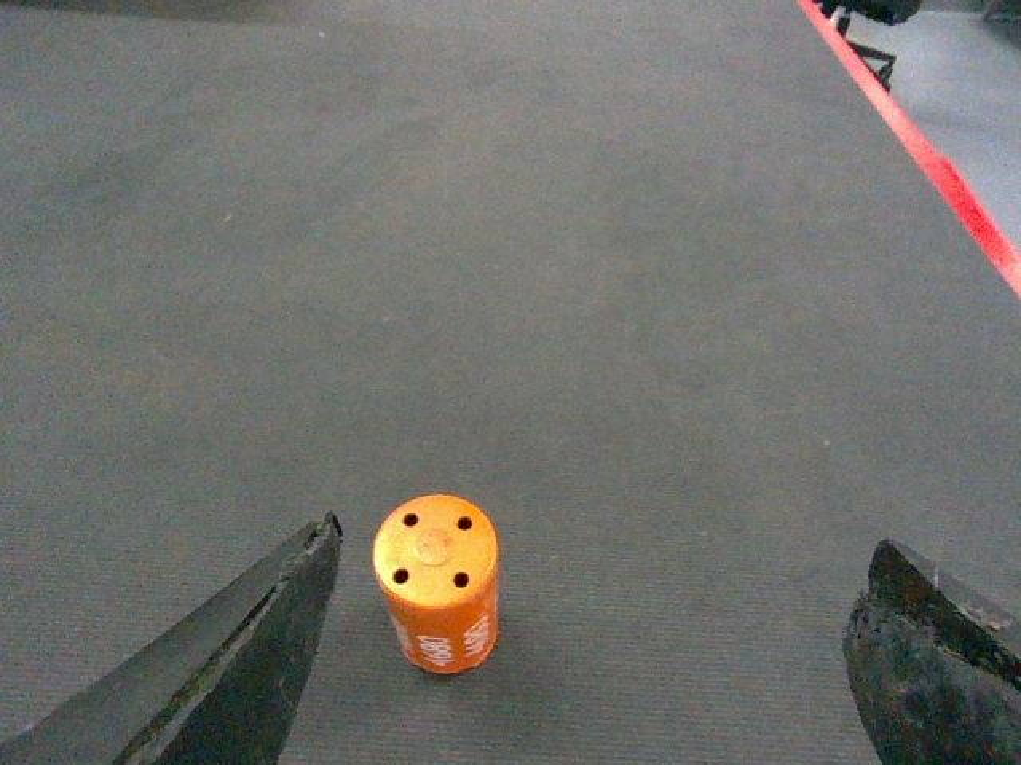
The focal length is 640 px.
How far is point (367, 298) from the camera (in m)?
0.449
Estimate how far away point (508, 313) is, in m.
0.445
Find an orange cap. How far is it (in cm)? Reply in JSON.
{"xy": [434, 582], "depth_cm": 22.2}
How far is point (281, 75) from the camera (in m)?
0.704
